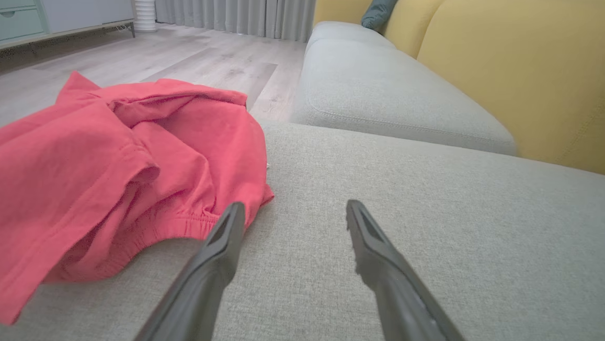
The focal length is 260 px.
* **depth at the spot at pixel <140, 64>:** 6 ft
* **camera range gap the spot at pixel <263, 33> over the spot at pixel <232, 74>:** 5 ft
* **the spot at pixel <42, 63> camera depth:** 5 ft
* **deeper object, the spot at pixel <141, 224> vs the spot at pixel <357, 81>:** the spot at pixel <357, 81>
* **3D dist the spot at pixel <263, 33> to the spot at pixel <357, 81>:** 11 ft
